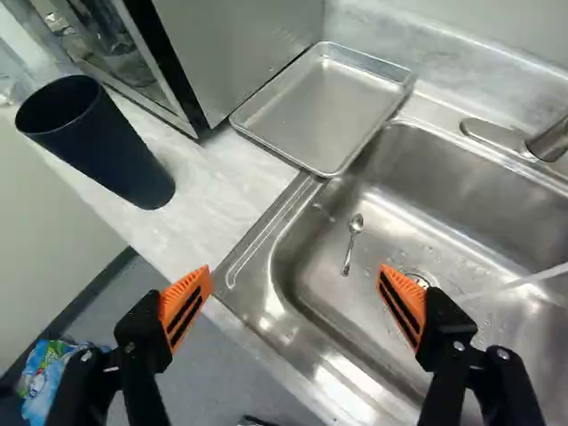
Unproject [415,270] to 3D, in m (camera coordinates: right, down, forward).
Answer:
(0.286, 0.111, 0.487)

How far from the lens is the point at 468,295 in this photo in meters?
0.453

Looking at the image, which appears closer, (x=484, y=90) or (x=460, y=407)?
(x=460, y=407)

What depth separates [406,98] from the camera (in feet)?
1.391

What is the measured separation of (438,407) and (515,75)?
54.4cm

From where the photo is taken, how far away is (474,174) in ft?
1.284

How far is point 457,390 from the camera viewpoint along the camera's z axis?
0.084 metres

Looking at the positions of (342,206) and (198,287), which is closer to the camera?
(198,287)

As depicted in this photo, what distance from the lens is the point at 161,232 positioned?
319 mm

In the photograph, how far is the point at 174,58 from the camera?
0.257 meters

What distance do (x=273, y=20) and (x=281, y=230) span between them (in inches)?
13.70

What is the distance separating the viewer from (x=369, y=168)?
1.595ft

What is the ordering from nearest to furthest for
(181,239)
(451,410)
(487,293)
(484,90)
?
1. (451,410)
2. (181,239)
3. (484,90)
4. (487,293)

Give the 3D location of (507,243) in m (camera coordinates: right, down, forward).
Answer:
(0.455, 0.045, 0.437)

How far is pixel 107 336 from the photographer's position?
1.008 m

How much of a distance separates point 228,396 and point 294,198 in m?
0.982

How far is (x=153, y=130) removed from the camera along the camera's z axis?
1.359 ft

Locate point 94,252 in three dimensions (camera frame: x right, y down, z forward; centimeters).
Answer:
(-96.5, 14.9, 102.6)

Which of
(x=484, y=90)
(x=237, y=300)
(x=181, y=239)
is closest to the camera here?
(x=237, y=300)

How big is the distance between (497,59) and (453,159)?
0.179 meters

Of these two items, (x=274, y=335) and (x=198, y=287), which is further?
(x=274, y=335)

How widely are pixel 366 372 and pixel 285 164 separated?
0.318 meters

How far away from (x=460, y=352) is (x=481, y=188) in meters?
0.432
